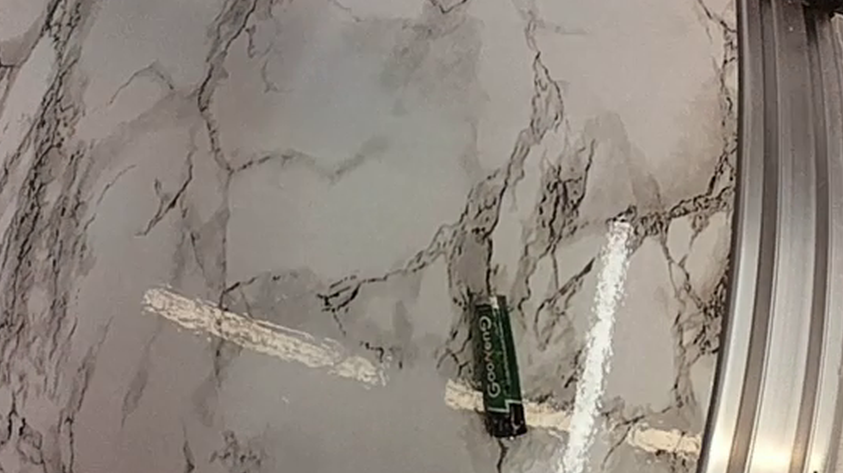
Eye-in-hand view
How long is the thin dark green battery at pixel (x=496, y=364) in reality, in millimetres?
41 millimeters
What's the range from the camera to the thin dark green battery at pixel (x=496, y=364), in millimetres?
151 millimeters
